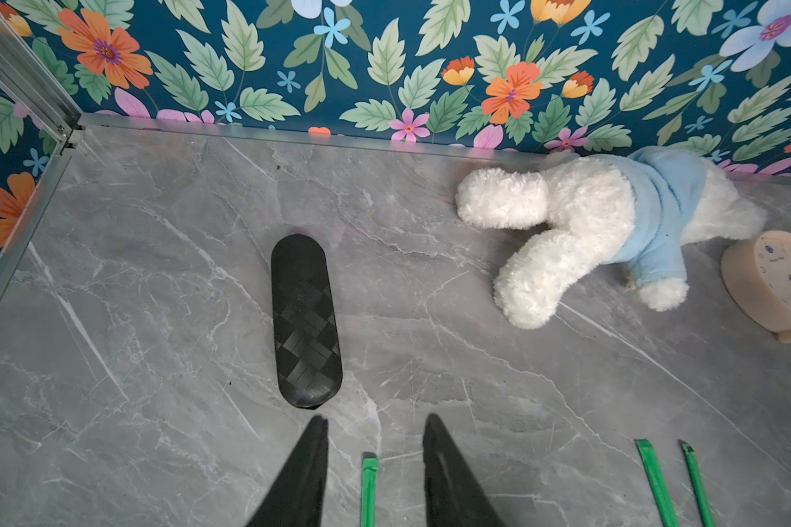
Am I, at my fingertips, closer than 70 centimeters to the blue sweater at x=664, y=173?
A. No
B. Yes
B

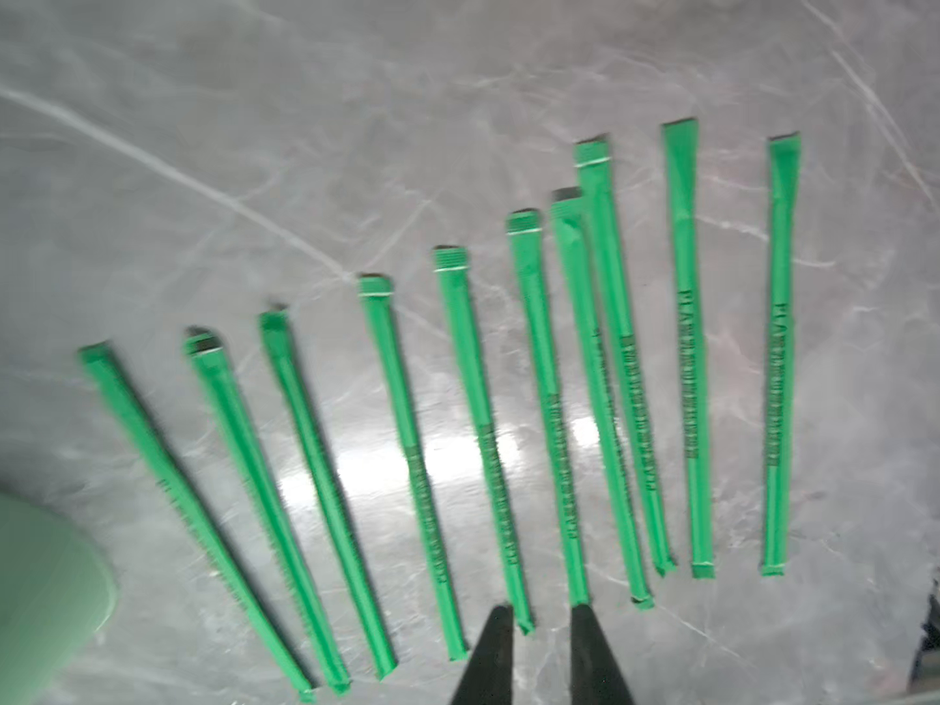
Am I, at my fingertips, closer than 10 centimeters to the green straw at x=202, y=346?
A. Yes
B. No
B

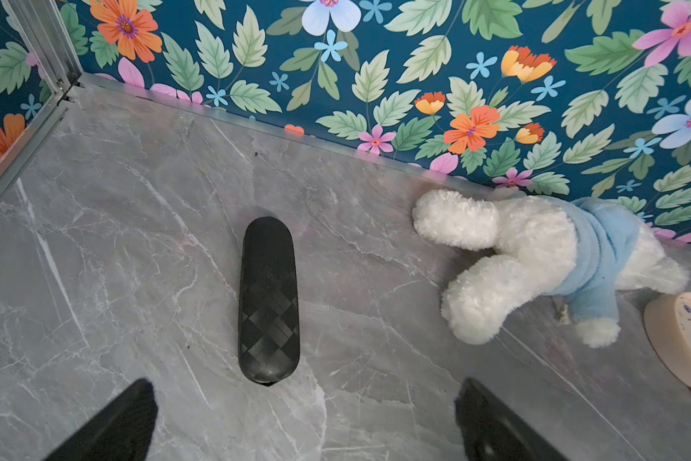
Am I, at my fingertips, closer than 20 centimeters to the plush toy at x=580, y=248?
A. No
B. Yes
A

